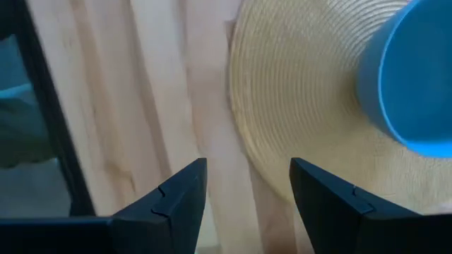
### Which way is the bowl at x=404, y=87 from the hand, and how far along each of the hand's axes in centimetres?
Looks like 18.7 cm right, 0.8 cm up and 16.1 cm forward.

